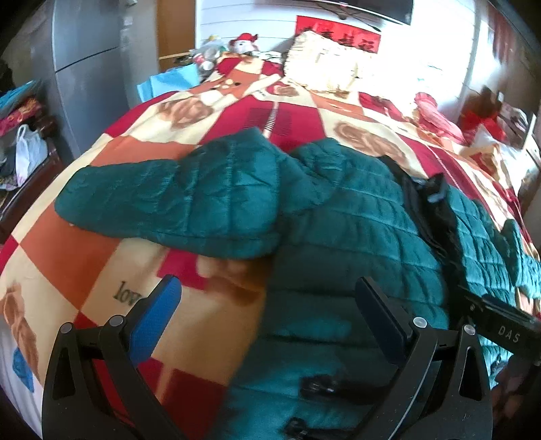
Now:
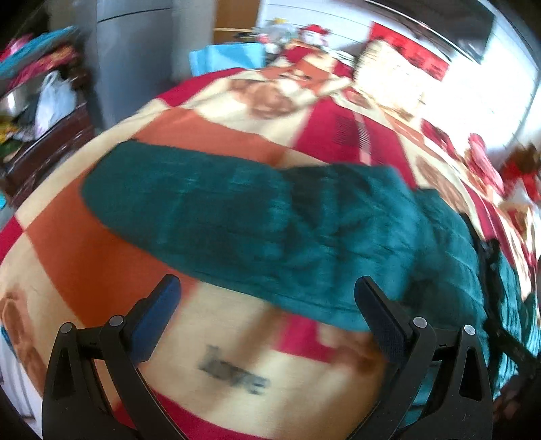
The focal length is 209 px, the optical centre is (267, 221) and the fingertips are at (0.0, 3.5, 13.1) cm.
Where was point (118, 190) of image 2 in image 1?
[76, 198]
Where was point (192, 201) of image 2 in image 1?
[116, 192]
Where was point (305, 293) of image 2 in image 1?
[171, 229]
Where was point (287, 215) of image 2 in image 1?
[168, 183]
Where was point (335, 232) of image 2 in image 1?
[195, 184]
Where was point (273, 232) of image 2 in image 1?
[157, 196]
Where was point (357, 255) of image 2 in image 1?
[210, 196]
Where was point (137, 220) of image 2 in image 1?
[86, 212]
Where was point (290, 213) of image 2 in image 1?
[171, 181]
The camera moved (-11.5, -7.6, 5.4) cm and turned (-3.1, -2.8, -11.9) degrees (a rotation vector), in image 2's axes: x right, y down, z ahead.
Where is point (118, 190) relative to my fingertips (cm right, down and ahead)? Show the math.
Match in image 1: (76, 198)
Lens distortion: too large to triangulate
Depth by eye ≈ 17.8 cm
Right of the camera ≈ -15.8 cm
Down from the camera ≈ -3.2 cm
From the fingertips = (right, down, depth) - fingertips = (-15.8, -3.2, 17.8) - (0.0, 3.5, 13.1) = (-15.8, -6.7, 4.7) cm
Is that point where the fingertips would close? no
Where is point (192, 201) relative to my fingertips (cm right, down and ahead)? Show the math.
Match in image 1: (116, 192)
Lens distortion: too large to triangulate
Depth by eye ≈ 18.7 cm
Right of the camera ≈ -7.1 cm
Down from the camera ≈ -1.8 cm
From the fingertips = (right, down, depth) - fingertips = (-7.1, -1.8, 18.7) - (0.0, 3.5, 13.1) = (-7.1, -5.3, 5.6) cm
Is that point where the fingertips would close? no
